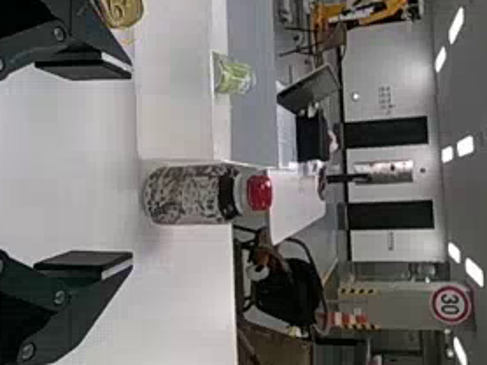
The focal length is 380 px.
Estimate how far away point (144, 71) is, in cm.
40.1
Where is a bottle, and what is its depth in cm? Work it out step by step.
Location: (202, 195)
Opposite edges: (142, 194), (272, 194)
Size in pixels = 272 - 142 = 130 px
Actual size: about 13.9 cm
Distance = focal length * actual size / size in pixels = 380 * 13.9 / 130 = 40.6 cm
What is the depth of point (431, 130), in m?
6.520
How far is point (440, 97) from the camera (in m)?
6.494
